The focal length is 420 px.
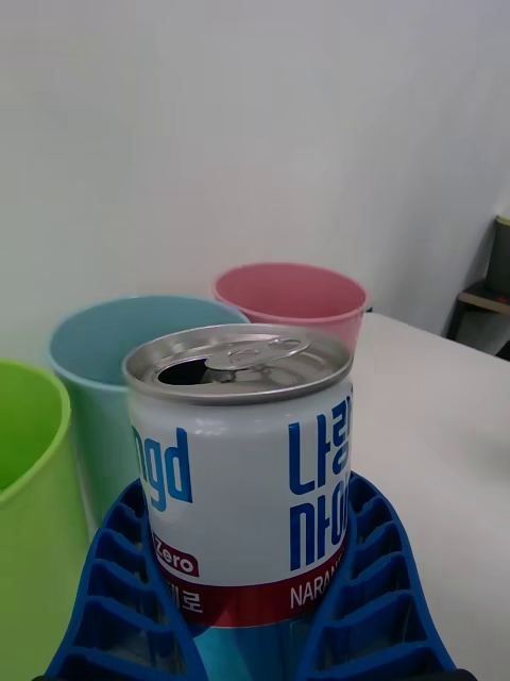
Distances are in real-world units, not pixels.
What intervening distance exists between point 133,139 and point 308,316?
283mm

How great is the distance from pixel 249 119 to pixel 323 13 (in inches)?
7.00

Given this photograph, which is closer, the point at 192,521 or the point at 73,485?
the point at 192,521

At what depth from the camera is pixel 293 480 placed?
8.6 centimetres

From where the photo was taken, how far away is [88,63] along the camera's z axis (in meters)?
0.372

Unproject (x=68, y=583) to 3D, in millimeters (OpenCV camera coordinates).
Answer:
(-117, 153, 262)

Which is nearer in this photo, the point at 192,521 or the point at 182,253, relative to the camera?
the point at 192,521

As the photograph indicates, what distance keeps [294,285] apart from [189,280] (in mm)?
137

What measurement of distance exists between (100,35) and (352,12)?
380 millimetres

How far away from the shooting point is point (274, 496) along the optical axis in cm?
8.5

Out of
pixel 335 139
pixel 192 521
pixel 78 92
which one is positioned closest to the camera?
pixel 192 521

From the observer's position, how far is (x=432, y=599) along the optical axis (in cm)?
37.0

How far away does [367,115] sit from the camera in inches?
26.40

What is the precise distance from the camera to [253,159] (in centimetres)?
54.2

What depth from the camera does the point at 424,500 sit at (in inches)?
18.55

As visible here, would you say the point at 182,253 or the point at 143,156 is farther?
the point at 182,253

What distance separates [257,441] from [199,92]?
48.0 cm

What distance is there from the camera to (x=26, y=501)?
0.658 feet

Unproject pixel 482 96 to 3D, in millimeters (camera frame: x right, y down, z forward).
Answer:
(516, -553, 929)

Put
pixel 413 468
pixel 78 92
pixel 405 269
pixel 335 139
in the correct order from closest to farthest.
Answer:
pixel 78 92 < pixel 413 468 < pixel 335 139 < pixel 405 269

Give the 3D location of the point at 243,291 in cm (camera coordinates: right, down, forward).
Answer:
(-1.2, -6.3, 50.7)

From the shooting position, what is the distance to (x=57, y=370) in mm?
286

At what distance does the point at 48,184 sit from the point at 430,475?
52.5cm
